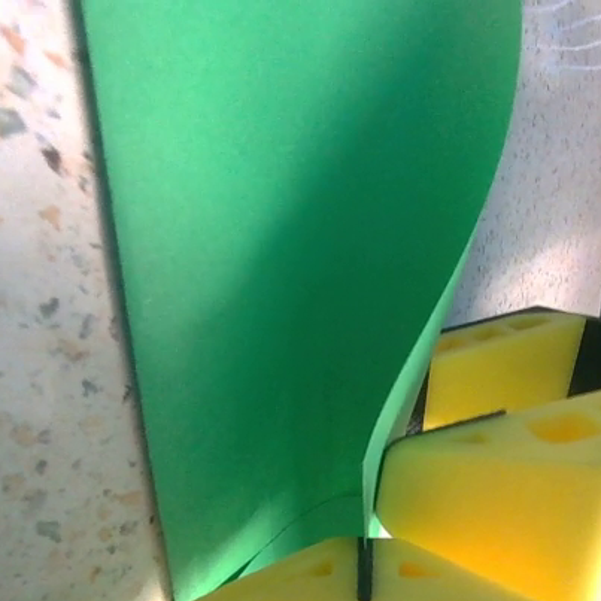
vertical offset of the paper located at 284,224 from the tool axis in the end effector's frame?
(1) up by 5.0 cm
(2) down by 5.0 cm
(1) up by 5.0 cm
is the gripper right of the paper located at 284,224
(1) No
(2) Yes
(2) Yes
